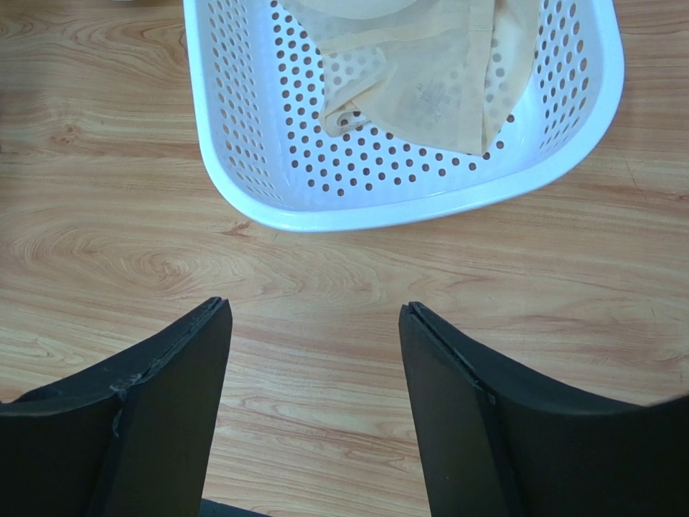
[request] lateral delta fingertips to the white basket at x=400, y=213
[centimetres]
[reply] 4.7 centimetres right
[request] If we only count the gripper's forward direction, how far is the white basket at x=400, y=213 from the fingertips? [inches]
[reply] 3.8 inches
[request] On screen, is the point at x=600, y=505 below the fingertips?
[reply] yes
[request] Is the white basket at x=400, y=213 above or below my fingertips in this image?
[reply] above
